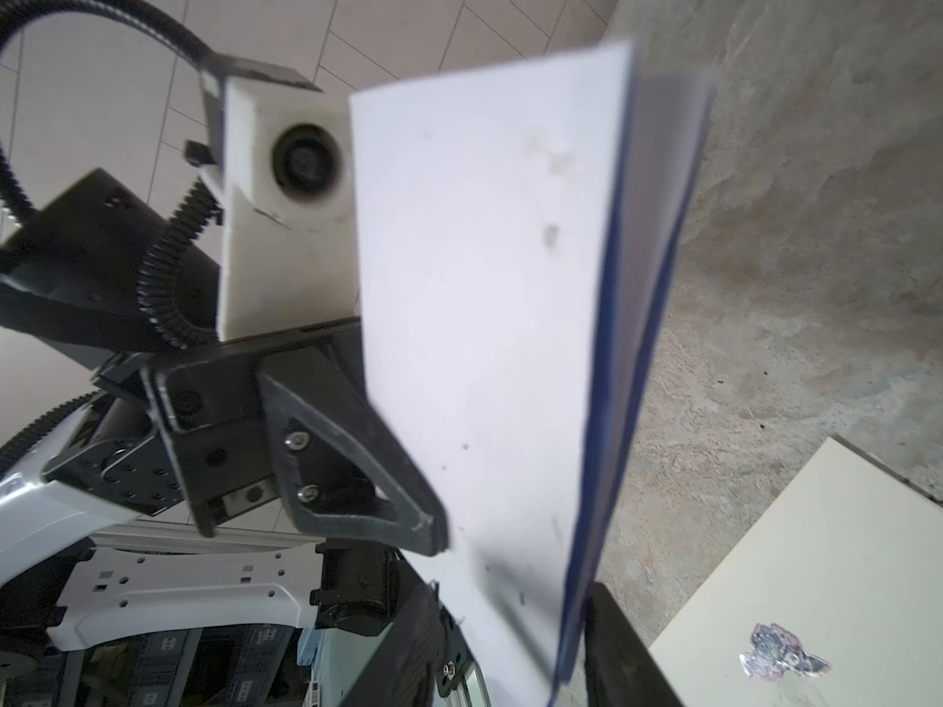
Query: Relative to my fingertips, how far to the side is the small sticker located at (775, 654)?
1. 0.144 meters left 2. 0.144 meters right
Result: 2.
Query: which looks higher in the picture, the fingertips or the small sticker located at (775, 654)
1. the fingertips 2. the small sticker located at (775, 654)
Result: 1.
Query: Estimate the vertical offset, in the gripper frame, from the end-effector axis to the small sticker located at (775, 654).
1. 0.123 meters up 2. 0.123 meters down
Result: 2.
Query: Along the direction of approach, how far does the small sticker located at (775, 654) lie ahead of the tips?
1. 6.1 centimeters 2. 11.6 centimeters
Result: 1.
